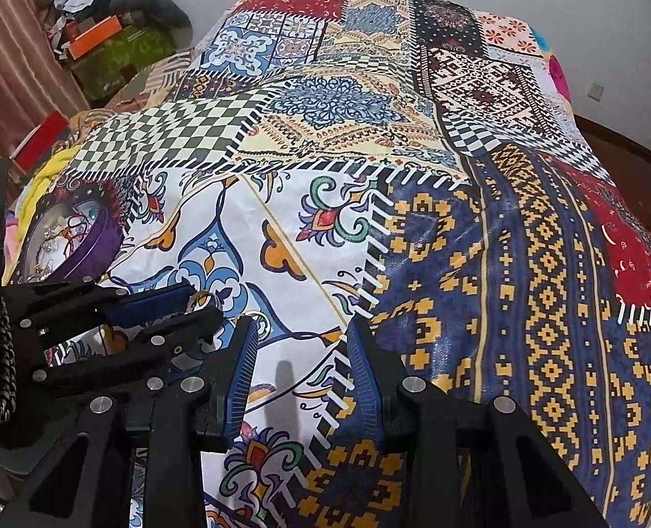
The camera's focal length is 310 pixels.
In the comparison between point x=557, y=253 and point x=299, y=291, the closer to the camera is point x=557, y=253.
Point x=409, y=266 lies at a distance from point x=134, y=157 of about 0.257 m.
distance from point x=299, y=291 to point x=57, y=205 is roughly 0.244 m
The distance between the lens and point x=134, y=157 is 0.236 m.
The distance from the camera to point x=409, y=266 exceeds that to point x=49, y=386 by 0.088 m.
The image puts point x=57, y=205 at a depth of 0.201 m.
The distance of point x=557, y=253 from point x=49, y=386 is about 0.234 m.
